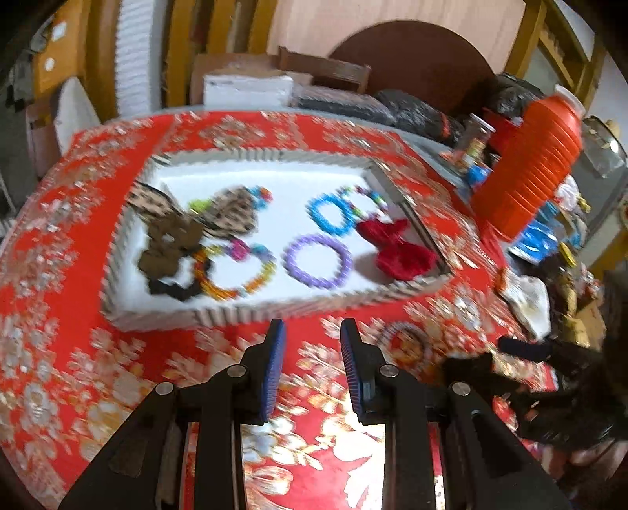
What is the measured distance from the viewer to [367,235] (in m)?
0.275

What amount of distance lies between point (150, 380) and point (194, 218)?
6.14 inches

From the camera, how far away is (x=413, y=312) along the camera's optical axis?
232 mm

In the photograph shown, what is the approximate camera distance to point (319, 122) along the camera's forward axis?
50.5 cm

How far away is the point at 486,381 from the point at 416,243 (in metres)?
0.184

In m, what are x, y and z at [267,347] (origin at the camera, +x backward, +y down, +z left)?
(-0.099, 0.037, 0.020)

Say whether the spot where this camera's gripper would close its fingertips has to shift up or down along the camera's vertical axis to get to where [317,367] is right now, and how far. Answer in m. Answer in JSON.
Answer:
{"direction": "down", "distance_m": 0.048}

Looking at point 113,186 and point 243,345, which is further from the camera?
point 113,186

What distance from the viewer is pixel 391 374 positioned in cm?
7.4

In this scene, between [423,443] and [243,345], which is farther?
[243,345]

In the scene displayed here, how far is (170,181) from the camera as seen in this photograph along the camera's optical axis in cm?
26.9

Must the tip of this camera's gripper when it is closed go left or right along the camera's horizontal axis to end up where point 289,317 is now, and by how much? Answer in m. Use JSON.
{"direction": "left", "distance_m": 0.020}

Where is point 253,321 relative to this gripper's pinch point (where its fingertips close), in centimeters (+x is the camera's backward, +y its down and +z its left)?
(-5.2, 1.1, 4.8)

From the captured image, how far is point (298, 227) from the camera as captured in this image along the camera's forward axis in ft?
0.874

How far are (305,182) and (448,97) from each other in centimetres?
128.6

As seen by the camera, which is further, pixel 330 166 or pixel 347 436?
pixel 330 166

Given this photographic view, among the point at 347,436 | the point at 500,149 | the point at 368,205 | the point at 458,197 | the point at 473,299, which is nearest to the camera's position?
the point at 347,436

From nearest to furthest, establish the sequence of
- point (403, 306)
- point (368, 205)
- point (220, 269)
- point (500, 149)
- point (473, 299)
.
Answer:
1. point (220, 269)
2. point (403, 306)
3. point (473, 299)
4. point (368, 205)
5. point (500, 149)

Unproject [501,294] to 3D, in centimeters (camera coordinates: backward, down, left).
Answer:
(-27.7, 4.6, -27.8)

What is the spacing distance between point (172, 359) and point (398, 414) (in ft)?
0.552

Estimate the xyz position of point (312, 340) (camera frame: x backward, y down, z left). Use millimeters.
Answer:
(-193, 64, 2)

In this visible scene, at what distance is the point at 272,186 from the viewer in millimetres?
302

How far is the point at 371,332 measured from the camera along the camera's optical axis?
20.9 centimetres

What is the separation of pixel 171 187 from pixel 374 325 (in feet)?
0.952

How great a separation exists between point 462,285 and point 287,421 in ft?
0.876

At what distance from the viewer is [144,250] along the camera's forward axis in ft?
0.564

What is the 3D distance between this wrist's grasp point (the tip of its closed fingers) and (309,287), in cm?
9.2
